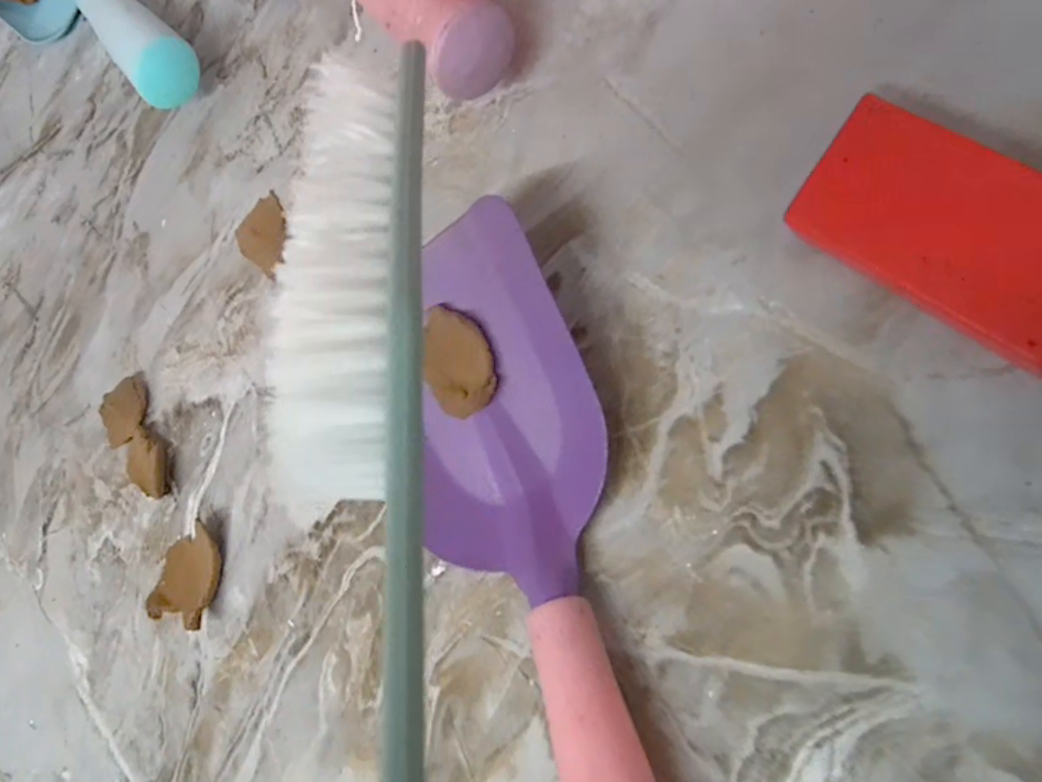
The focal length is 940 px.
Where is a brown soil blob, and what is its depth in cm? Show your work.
Pixel: (453, 343)
Edge pixels: (448, 309), (466, 417)
Size in the image = sqrt((466 - 448)^2 + (417 - 309)^2) = 109 px
True size ≈ 2.9 cm
Distance from the camera = focal length * true size / size in the image = 940 * 2.9 / 109 = 25.0 cm
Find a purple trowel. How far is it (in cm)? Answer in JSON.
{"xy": [508, 466], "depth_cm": 25.4}
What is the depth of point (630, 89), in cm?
25.3
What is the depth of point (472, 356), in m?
0.26
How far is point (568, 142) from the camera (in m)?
0.26
